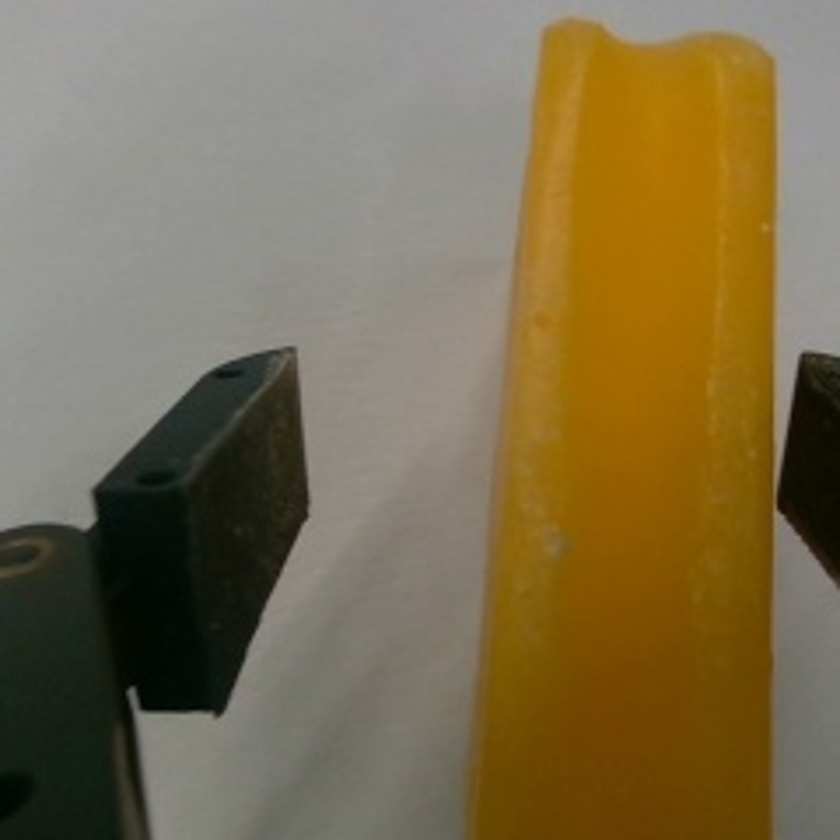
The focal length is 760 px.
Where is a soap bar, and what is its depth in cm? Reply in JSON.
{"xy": [624, 691], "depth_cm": 7.5}
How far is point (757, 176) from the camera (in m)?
0.088
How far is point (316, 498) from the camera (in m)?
0.146
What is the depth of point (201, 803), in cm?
13.4
